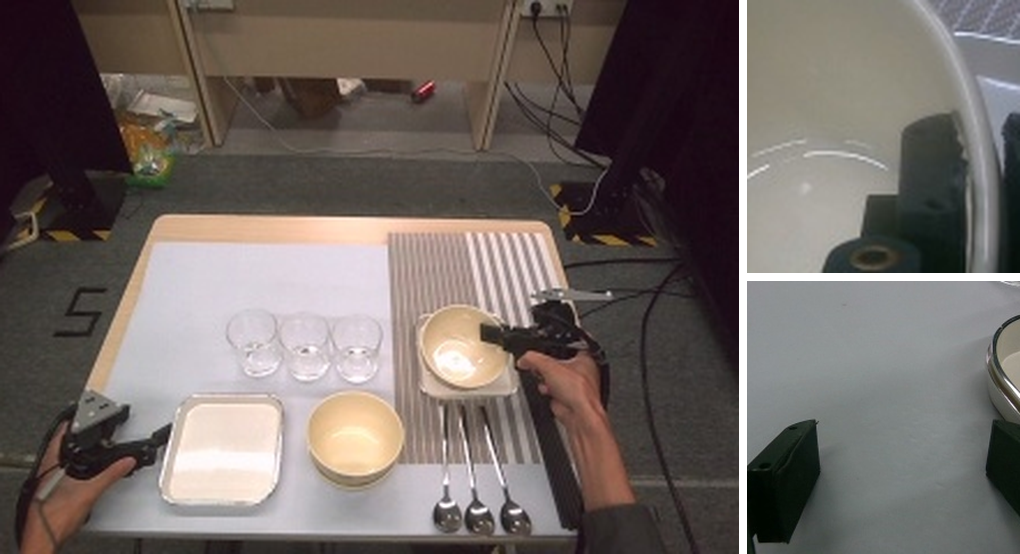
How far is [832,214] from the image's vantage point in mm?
143

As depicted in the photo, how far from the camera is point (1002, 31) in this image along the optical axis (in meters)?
0.237

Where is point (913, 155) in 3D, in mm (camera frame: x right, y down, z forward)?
(5, 3, 86)

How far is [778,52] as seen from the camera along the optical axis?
0.433ft

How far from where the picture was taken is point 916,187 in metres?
0.079

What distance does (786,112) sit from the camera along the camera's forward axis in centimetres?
14.7

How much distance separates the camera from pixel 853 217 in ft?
0.461

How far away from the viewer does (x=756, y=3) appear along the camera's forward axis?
0.396 ft

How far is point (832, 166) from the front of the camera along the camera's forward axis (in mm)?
148

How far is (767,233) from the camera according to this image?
150mm
